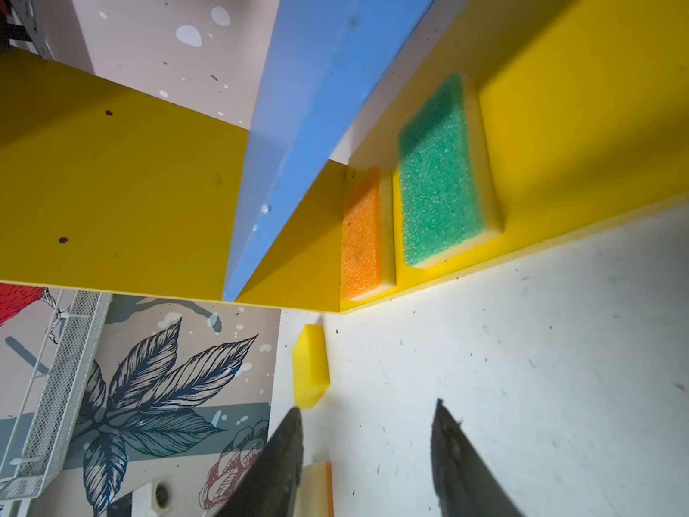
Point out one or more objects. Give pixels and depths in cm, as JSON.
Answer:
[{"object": "blue board", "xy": [313, 112], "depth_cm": 8.5}]

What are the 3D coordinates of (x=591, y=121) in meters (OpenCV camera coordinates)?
(0.118, -0.061, 0.128)

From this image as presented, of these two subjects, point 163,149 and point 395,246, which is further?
point 163,149

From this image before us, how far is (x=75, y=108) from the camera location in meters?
0.299

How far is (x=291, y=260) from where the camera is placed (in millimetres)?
347

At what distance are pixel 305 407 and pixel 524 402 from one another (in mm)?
324

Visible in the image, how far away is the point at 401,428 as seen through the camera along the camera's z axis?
0.785ft

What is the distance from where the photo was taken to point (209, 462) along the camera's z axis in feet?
2.058

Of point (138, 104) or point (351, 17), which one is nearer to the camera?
point (351, 17)

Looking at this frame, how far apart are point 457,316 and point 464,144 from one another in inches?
4.28

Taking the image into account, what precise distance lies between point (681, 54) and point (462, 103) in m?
0.103

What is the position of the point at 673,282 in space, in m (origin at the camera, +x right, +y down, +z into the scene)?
(0.129, 0.009, 0.103)

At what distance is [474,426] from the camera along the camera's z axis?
0.175 meters

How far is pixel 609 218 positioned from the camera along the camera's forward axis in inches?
4.62

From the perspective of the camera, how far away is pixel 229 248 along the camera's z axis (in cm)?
32.3

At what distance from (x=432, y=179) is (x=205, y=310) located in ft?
2.087

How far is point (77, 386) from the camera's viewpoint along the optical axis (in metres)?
0.537

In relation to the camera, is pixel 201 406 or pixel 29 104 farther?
pixel 201 406
